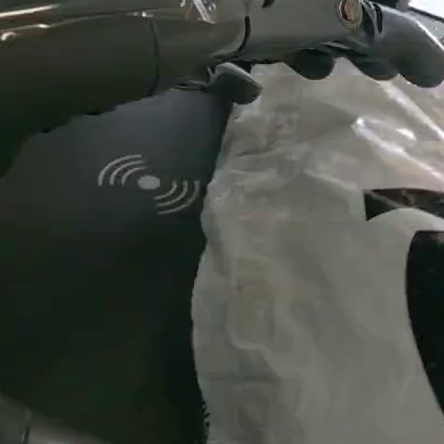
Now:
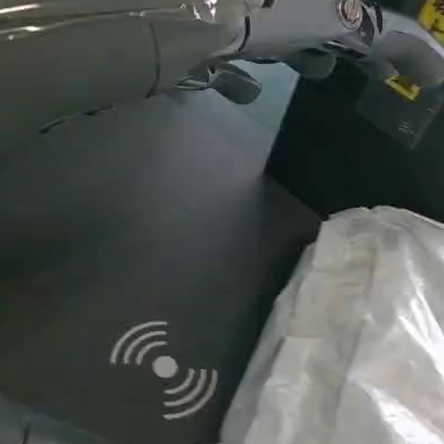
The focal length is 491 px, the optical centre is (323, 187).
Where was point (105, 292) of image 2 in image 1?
[78, 142]
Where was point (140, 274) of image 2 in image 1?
[107, 128]
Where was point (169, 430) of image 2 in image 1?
[165, 219]
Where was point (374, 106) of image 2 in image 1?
out of view
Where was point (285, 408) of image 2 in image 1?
[258, 127]
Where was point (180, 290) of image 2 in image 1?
[148, 135]
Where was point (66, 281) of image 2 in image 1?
[38, 138]
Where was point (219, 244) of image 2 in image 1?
[176, 104]
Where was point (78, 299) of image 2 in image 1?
[53, 148]
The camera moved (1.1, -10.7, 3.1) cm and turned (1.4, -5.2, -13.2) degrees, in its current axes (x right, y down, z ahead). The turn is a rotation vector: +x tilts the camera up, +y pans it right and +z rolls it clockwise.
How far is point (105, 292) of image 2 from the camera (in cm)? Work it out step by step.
Same point in image 1: (78, 142)
Lens distortion: small
Without the rotation = (78, 142) rotated by (-1.4, 5.2, 13.2) degrees = (146, 108)
Shift in y = 108 − 292 = -184 px
Pixels from centre = 108 − 187 = -79 px
Depth = (focal length × move down − pixels from centre × move ahead) ÷ shift = (491 × (-10.7) − (-79) × 3.1) ÷ (-184) = (-5253.7 − (-244.9)) ÷ (-184) = -5008.8 ÷ (-184) = 27.2 cm
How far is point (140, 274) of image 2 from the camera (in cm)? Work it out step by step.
Same point in image 1: (107, 128)
Lens distortion: small
Without the rotation = (107, 128) rotated by (-1.4, 5.2, 13.2) degrees = (175, 101)
Shift in y = 101 − 274 = -173 px
Pixels from centre = 101 − 187 = -86 px
Depth = (focal length × move down − pixels from centre × move ahead) ÷ shift = (491 × (-10.7) − (-86) × 3.1) ÷ (-173) = (-5253.7 − (-266.6)) ÷ (-173) = -4987.1 ÷ (-173) = 28.8 cm
